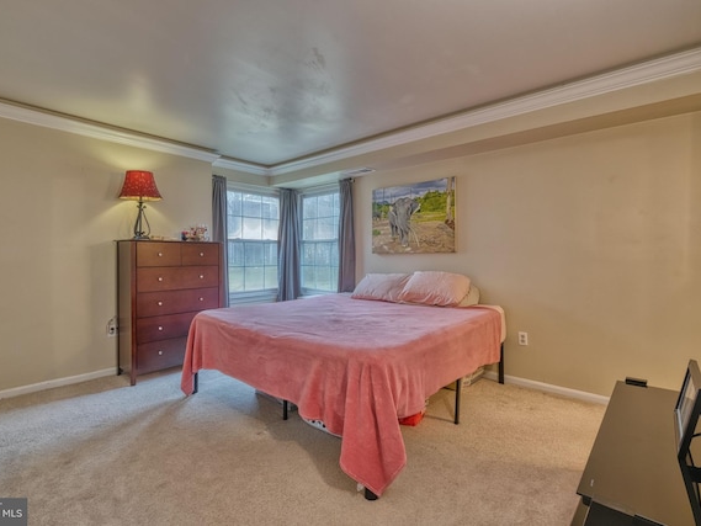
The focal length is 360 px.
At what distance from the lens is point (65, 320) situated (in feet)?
9.96

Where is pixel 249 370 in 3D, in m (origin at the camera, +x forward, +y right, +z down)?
(2.24, -0.65, 0.68)

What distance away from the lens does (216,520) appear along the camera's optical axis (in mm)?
1512

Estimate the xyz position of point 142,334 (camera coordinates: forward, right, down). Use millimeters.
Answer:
(3110, -1867, 638)

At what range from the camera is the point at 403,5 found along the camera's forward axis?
5.52ft

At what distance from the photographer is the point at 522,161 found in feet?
10.3

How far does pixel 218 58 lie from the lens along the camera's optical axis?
6.87 feet

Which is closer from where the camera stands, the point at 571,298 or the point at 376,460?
the point at 376,460

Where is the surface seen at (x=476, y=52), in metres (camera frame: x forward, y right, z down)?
(2.09, 0.72, -1.22)

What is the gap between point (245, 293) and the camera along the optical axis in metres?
4.66

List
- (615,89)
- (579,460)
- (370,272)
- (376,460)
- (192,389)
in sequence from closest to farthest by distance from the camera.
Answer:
(376,460) < (579,460) < (615,89) < (192,389) < (370,272)

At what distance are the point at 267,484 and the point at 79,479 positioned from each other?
0.96 m

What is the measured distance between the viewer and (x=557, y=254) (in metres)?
2.99

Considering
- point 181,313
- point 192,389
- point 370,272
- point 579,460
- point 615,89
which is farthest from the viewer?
point 370,272

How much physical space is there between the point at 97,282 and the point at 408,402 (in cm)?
305

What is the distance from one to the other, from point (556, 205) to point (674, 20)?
53.4 inches

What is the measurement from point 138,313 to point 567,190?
3.75m

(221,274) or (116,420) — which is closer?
(116,420)

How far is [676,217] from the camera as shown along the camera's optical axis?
251 centimetres

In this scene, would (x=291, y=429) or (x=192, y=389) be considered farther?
(x=192, y=389)

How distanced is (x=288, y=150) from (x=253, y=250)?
4.80 ft

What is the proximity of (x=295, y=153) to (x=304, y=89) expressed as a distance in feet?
5.56

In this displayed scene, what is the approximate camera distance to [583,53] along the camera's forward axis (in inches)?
83.7
